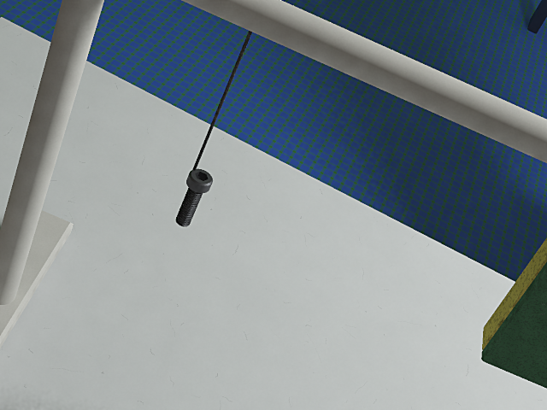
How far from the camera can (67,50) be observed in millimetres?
488

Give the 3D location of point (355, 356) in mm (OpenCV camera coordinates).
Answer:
(53, 98, 685)

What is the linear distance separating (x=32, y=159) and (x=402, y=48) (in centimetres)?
231.4

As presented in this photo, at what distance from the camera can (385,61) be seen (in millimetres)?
460

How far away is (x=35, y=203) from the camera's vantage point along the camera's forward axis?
0.550 m

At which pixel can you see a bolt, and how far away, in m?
(193,195), 0.524 m

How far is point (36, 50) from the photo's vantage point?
807 mm

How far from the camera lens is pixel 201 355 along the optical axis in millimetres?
638

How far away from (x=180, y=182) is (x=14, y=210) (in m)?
0.213

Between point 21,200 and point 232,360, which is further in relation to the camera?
point 232,360

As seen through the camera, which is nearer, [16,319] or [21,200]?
[21,200]

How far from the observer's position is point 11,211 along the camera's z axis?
554 millimetres

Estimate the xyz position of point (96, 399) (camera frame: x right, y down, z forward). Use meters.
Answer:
(-0.099, 0.108, 0.587)

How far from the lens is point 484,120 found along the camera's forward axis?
0.464 metres

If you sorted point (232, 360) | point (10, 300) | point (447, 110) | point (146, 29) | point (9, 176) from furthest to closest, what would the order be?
point (146, 29), point (9, 176), point (232, 360), point (10, 300), point (447, 110)

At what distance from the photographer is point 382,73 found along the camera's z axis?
1.513 feet

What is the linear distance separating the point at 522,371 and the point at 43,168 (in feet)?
0.854

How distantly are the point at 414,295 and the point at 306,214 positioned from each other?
3.88 inches
